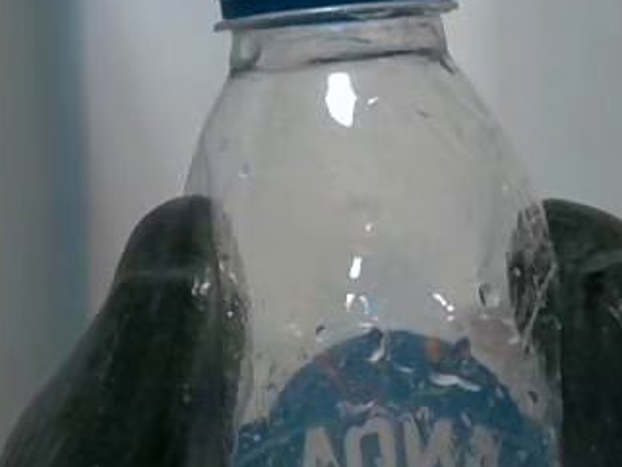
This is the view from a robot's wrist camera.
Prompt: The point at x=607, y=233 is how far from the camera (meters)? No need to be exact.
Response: Around 0.09 meters

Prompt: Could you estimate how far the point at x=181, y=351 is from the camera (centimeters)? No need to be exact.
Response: Around 7 centimeters

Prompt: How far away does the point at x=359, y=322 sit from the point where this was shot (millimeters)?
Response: Around 86 millimeters

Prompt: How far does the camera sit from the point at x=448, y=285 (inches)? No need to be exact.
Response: Around 3 inches

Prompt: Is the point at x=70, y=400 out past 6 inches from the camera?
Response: No

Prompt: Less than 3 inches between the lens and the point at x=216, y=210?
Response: No

